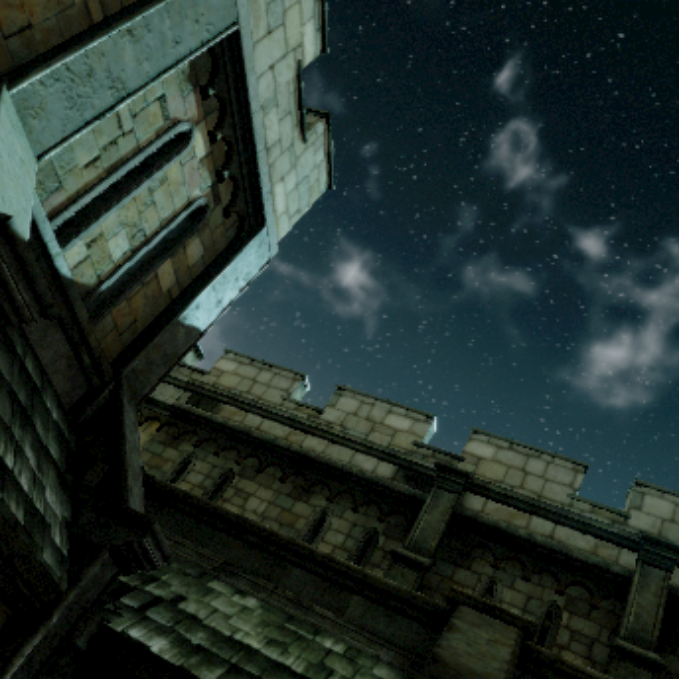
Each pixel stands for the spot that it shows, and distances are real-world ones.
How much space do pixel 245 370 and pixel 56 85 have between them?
368 inches

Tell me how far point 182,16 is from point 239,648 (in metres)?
6.42

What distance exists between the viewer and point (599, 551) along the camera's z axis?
1082 cm

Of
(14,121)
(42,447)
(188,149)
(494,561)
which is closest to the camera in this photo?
(14,121)

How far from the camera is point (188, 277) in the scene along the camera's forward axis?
845 centimetres

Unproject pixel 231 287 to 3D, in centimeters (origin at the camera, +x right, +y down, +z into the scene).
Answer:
(-156, -69, 903)

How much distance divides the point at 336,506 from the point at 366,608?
4.81 meters

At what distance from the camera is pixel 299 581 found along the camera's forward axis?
24.2 feet

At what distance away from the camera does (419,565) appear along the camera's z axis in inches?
400

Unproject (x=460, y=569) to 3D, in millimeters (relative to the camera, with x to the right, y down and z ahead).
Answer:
(2088, 4043, 10836)

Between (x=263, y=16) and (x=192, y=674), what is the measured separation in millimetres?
7516

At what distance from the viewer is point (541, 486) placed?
11.9 meters

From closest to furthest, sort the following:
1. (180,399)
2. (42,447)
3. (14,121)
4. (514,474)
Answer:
(14,121)
(42,447)
(514,474)
(180,399)

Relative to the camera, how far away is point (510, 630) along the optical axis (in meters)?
6.55

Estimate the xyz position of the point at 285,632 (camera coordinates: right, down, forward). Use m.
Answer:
(-0.57, 3.10, 6.27)

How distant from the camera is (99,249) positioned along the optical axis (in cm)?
683

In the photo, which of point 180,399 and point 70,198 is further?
point 180,399

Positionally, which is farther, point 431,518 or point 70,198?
point 431,518

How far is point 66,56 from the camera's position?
5621 mm

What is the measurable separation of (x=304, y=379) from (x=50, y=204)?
8762 millimetres

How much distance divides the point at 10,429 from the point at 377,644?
4428mm

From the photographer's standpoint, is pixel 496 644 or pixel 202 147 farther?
pixel 202 147

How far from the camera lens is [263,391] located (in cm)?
1394
